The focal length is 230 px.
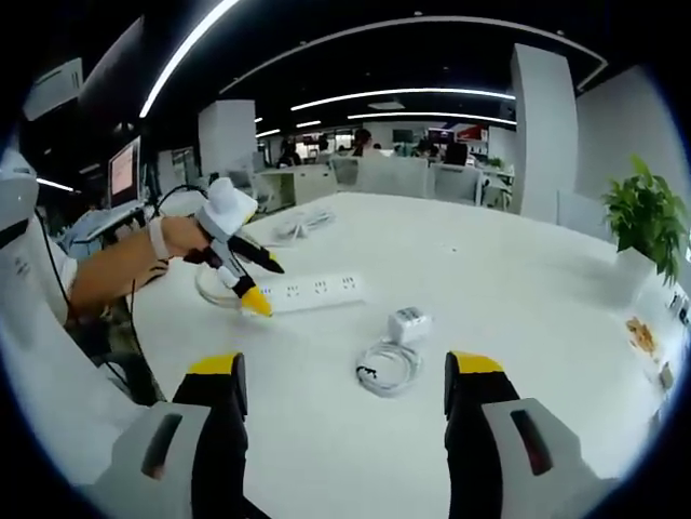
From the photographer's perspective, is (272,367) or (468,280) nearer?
(272,367)

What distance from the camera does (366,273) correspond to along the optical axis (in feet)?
1.463

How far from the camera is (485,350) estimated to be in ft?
0.791

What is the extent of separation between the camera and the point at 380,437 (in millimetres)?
164

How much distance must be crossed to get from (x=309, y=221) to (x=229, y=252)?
16.27 inches

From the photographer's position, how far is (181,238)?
266mm

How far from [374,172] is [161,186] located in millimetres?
4696

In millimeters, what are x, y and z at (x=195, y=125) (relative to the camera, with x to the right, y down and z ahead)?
(-3424, -3049, 3739)

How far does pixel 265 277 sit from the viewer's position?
0.451 meters

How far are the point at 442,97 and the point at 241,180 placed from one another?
4506 mm

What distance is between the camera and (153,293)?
396 mm

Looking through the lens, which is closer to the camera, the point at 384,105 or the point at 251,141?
the point at 251,141

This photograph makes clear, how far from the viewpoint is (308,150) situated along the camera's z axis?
4.860 metres

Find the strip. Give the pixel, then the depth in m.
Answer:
[308, 292], 0.351 m

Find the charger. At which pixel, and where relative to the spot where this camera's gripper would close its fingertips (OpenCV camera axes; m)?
[407,323], offset (0.064, 0.023, 0.133)

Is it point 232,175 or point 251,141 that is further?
point 251,141

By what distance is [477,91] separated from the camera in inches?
121.75

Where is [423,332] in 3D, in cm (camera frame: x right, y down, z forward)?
(10.1, 9.5, 27.1)

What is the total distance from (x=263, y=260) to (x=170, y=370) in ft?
0.821
